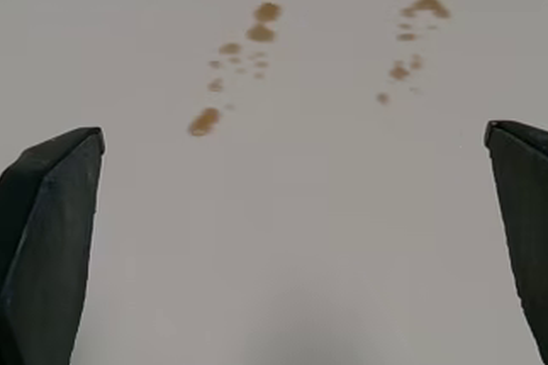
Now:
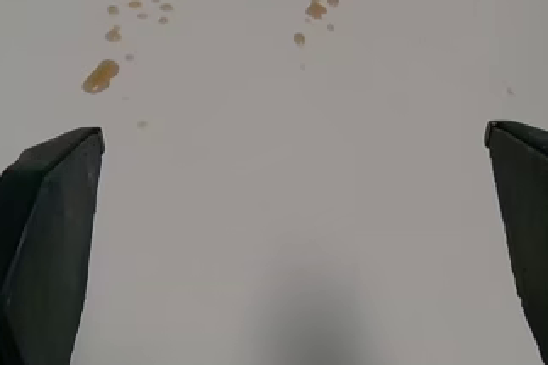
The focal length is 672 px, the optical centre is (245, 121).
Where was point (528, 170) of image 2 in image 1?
on the gripper
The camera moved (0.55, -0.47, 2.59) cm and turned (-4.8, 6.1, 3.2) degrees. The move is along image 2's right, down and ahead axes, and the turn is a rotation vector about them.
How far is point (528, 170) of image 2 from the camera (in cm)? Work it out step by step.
In image 1: it moves with the camera, so can't triangulate
Depth by eye: about 11.3 cm
